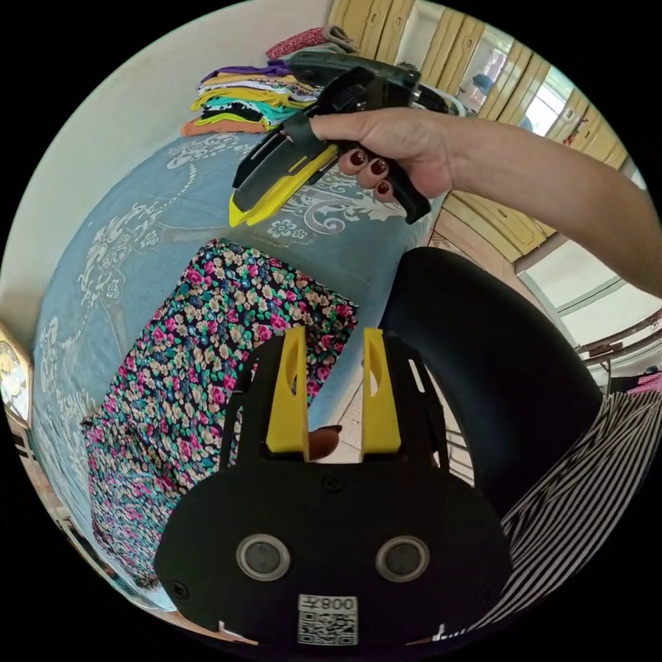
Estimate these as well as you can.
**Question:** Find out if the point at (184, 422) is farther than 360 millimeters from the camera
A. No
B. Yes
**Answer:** A

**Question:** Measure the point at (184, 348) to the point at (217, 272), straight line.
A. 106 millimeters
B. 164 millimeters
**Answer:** A

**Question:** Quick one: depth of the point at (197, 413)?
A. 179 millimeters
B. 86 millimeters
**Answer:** A

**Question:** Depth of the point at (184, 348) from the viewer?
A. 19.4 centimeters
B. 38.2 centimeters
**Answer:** A

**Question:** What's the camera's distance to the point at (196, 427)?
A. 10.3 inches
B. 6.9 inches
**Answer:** B

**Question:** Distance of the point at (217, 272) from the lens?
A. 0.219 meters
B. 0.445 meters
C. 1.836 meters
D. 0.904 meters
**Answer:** A

